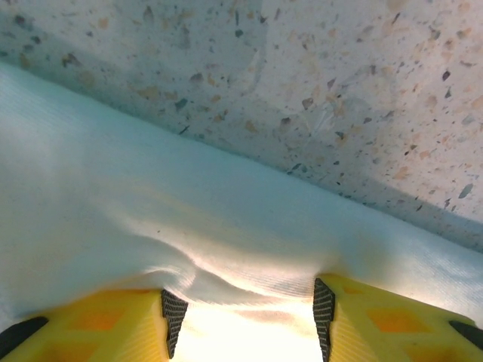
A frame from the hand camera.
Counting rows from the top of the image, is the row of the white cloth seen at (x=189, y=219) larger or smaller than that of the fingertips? smaller
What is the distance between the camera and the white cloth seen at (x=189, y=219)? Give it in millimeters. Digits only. 80
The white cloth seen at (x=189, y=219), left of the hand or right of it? left
